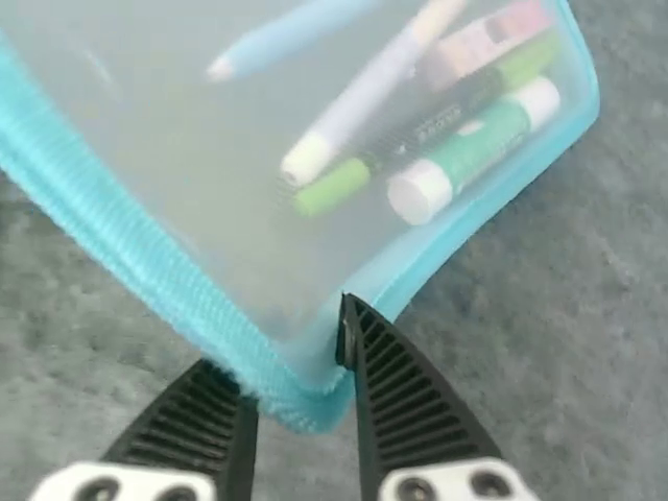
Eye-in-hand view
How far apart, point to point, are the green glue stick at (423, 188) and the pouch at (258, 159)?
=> approx 6.3 centimetres
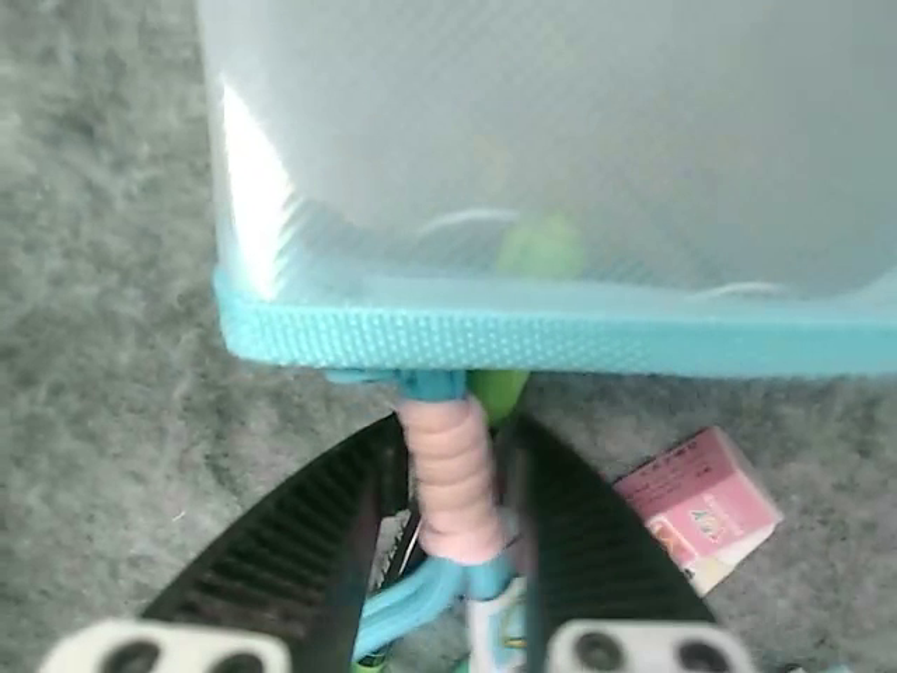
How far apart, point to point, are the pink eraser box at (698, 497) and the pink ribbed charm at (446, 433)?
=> approx 5.2 centimetres
